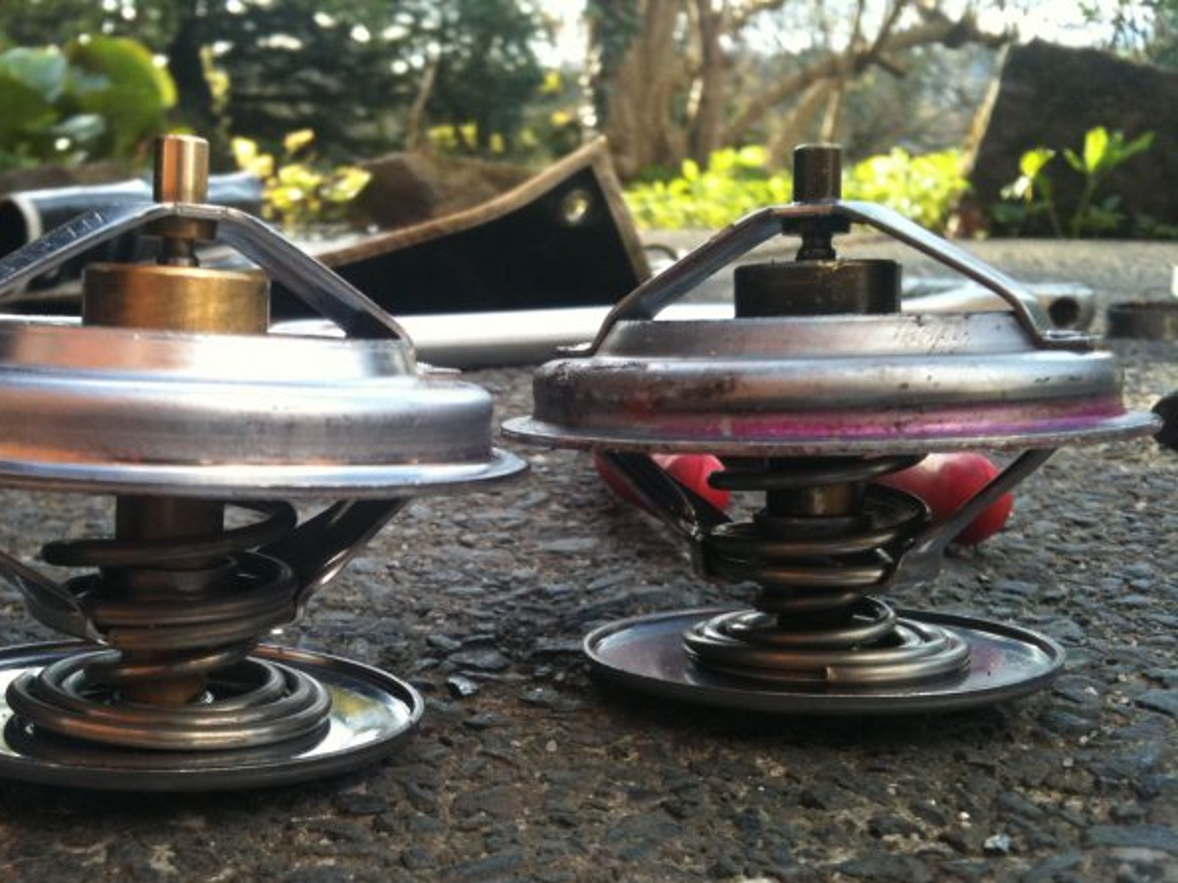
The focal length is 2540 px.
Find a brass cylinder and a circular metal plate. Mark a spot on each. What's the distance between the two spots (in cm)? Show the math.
Brass cylinder: pixel (175, 299), depth ≈ 23.5 cm
Circular metal plate: pixel (155, 476), depth ≈ 22.1 cm
Difference across the image ≈ 1.7 cm
Depth difference = 23.5 − 22.1 = 1.4 cm
Total distance = √(difference across the image² + depth difference²) = √(1.7² + 1.4²) = 2.2 cm
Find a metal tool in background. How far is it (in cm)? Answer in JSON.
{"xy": [583, 321], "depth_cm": 51.4}
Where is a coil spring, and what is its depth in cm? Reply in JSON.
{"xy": [177, 642], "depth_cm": 24.5}
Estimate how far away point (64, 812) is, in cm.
24.4
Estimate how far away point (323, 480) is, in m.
0.23
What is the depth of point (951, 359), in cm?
24.9
